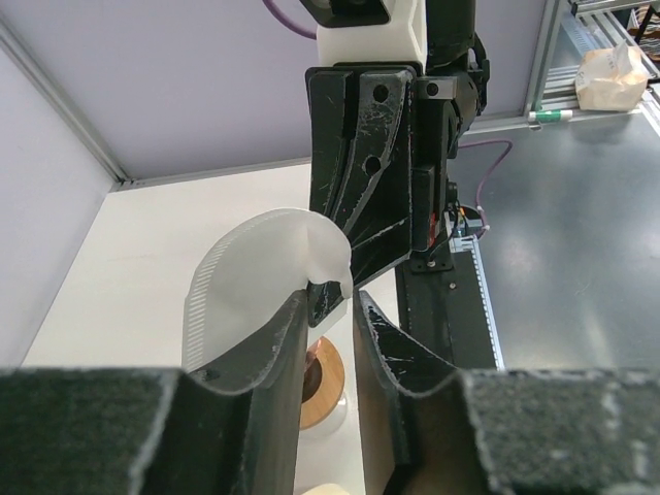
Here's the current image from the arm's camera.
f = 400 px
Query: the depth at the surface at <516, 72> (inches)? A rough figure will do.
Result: 32 inches
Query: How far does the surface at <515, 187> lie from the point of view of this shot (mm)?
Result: 761 millimeters
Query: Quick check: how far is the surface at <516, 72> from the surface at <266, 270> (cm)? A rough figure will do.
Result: 87 centimeters
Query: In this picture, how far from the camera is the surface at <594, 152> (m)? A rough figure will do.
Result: 0.78 meters
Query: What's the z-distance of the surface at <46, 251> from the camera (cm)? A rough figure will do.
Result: 84 centimeters
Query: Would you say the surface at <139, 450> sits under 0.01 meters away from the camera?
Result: no
